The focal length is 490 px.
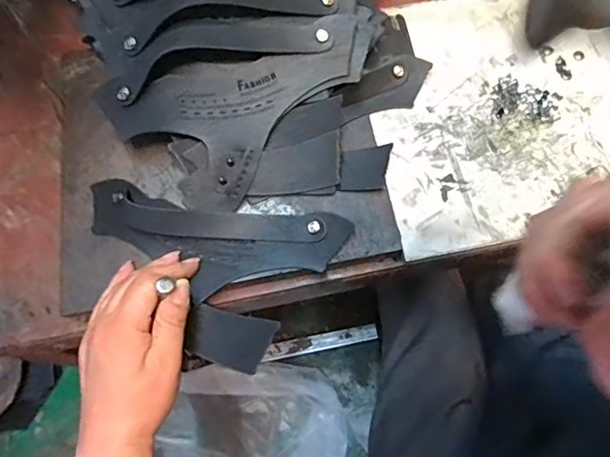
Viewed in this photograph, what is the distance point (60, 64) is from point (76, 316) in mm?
272

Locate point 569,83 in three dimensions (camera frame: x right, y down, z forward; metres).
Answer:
(0.280, -0.154, 0.486)

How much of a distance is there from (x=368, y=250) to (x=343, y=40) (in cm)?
19.5

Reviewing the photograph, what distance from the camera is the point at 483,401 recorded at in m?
0.512

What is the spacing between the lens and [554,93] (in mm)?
480

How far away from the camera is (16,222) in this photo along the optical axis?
1.659 feet

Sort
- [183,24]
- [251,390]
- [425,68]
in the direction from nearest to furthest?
1. [183,24]
2. [425,68]
3. [251,390]

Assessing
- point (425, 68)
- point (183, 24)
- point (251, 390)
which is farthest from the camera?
point (251, 390)

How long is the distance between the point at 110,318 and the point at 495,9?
0.489 metres

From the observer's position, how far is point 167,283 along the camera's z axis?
383mm

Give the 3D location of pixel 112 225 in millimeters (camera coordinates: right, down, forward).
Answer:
(-166, -3, 457)

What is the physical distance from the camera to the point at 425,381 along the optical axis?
514 millimetres

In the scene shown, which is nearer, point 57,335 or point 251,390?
point 57,335

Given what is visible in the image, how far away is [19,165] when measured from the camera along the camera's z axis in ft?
1.736

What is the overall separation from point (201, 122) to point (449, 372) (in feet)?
1.184

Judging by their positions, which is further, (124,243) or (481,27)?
(481,27)

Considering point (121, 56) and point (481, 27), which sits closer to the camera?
point (121, 56)

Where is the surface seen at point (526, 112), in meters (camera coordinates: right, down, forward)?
(0.227, -0.119, 0.475)

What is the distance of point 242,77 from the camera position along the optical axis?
446 millimetres

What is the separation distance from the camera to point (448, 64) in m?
0.503

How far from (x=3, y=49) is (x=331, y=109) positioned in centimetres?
37.6

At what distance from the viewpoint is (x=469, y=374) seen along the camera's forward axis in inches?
20.61

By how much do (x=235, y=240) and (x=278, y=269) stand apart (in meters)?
0.046
